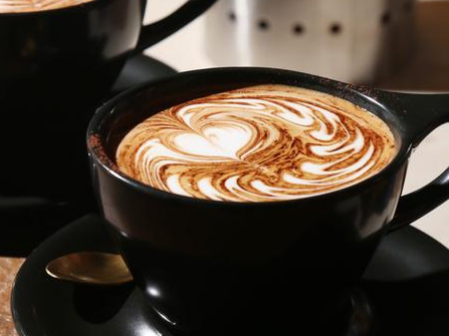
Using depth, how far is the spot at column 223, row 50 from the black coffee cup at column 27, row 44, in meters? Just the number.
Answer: 0.171
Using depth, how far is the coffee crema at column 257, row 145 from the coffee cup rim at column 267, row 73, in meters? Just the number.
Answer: 0.033
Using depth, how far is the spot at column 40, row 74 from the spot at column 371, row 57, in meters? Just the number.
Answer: 0.181
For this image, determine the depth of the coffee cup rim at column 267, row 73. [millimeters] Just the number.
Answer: 526
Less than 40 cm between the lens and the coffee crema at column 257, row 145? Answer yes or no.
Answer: No.
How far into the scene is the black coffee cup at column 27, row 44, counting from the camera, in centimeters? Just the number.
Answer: 55.9
